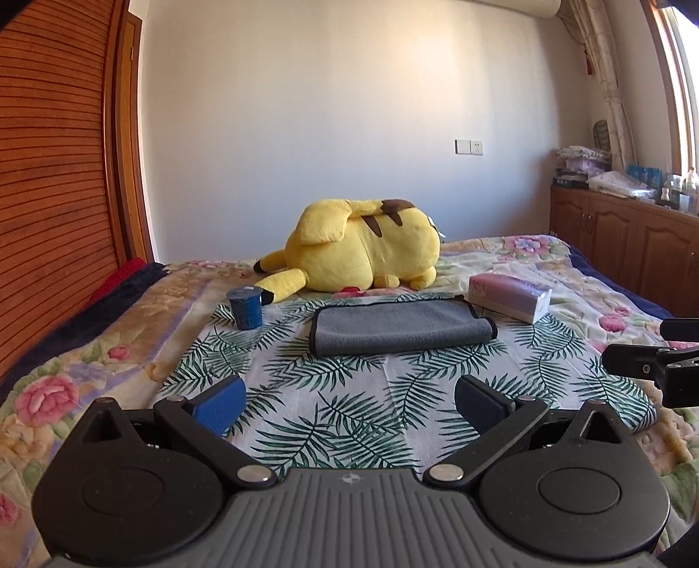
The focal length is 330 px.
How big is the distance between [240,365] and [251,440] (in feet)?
0.56

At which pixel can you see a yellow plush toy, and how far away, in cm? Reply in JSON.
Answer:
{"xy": [367, 254], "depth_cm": 77.5}

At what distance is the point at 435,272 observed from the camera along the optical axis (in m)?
0.88

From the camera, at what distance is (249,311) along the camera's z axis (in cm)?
56.2

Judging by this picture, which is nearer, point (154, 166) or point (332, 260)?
point (332, 260)

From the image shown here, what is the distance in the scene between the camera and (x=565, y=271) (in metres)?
0.86

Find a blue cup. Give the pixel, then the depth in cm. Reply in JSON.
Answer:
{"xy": [246, 308], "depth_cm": 55.8}

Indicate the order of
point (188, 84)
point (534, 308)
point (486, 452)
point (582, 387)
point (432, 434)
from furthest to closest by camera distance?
point (188, 84) > point (534, 308) > point (582, 387) > point (432, 434) > point (486, 452)

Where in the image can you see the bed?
[53, 376]

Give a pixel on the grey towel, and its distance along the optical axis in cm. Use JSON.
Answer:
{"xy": [400, 328], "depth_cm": 53.3}

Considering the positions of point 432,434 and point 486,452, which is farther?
point 432,434

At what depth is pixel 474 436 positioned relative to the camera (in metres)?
0.31

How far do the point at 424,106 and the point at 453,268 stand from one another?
1176 millimetres

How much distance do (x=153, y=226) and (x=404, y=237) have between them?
5.524 feet

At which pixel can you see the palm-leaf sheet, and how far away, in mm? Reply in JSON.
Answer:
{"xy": [350, 415], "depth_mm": 359}

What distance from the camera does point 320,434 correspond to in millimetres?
331

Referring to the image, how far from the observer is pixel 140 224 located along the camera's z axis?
5.155 feet

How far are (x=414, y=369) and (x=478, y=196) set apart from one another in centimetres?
161.3

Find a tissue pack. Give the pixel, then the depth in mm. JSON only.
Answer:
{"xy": [509, 297], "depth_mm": 562}

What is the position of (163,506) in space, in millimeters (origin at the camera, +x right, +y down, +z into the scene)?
(-35, 38, 44)

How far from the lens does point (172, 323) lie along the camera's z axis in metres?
0.61

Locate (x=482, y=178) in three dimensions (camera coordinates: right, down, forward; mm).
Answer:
(751, -727, 1689)

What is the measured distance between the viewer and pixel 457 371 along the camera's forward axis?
427mm
